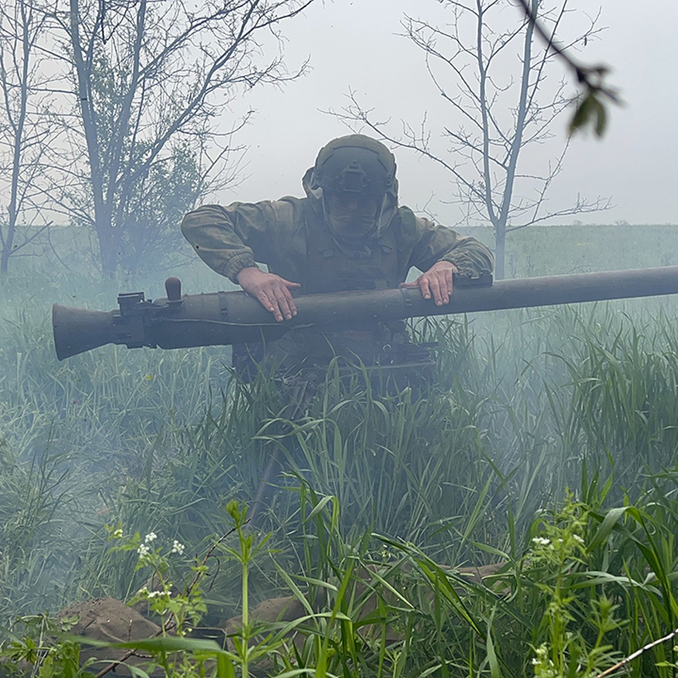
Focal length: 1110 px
| length estimate for the camouflage jacket | 1.0 m |
| the tactical vest width (real) | 0.4 m |
